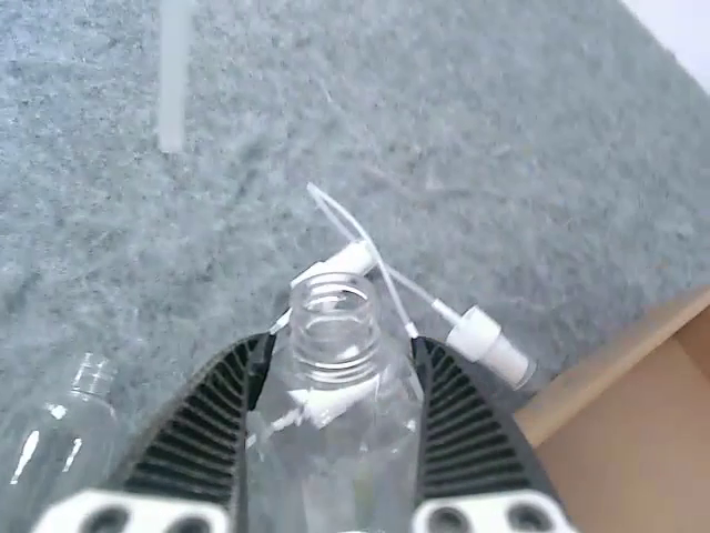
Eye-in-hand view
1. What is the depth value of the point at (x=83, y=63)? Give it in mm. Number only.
290
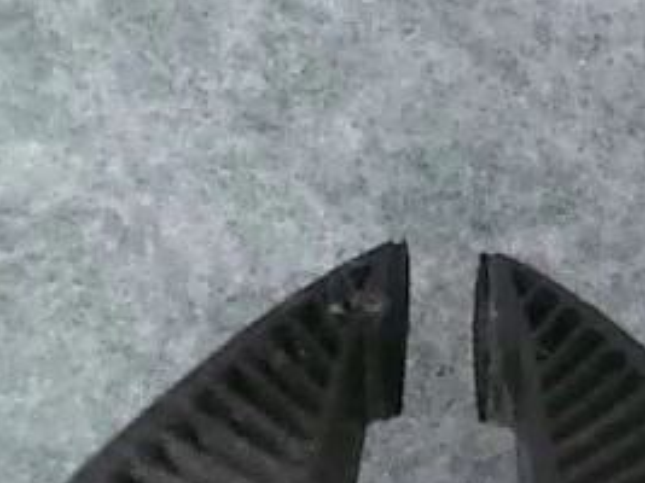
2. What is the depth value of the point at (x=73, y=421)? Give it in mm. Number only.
202
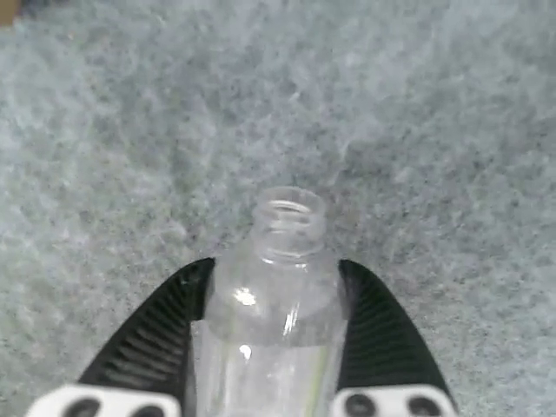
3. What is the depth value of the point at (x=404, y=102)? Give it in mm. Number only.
114
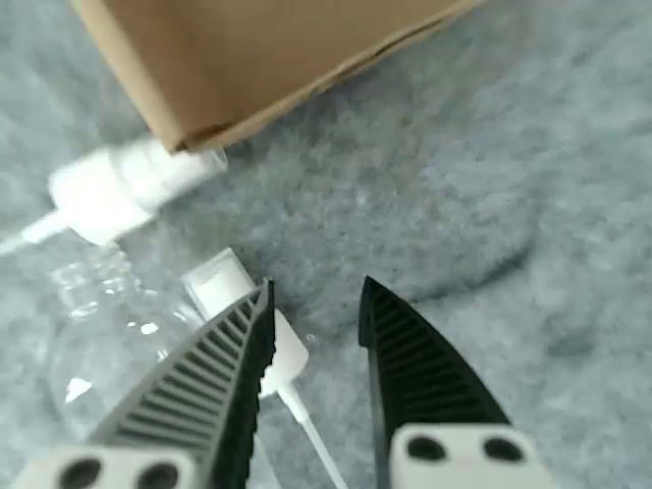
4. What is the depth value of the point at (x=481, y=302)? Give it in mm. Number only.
139
